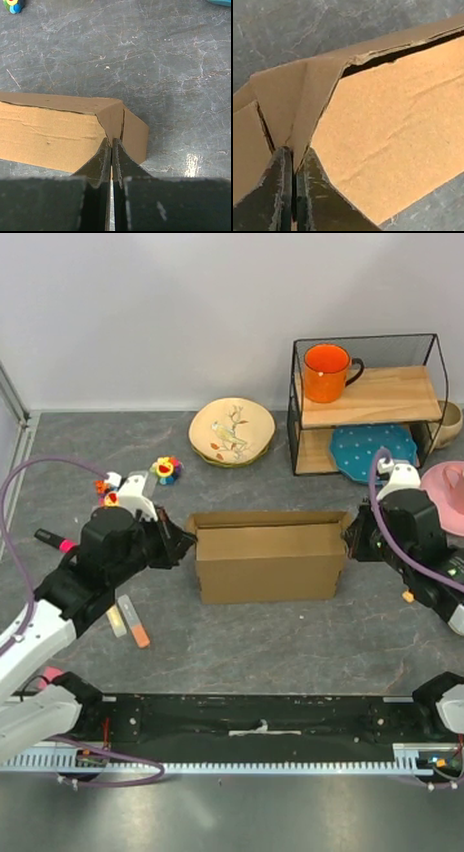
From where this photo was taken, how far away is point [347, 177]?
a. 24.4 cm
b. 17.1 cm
b. 17.1 cm
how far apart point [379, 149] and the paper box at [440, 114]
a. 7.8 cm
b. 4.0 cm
b. 4.0 cm
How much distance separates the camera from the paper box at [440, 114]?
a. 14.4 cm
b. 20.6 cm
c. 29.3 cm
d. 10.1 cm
b. 20.6 cm
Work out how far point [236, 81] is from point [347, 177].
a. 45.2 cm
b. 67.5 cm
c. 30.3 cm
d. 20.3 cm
d. 20.3 cm
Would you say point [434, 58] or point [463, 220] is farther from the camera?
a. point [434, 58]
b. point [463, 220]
b. point [463, 220]
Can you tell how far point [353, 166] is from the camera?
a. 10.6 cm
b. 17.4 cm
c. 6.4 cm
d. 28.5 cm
b. 17.4 cm
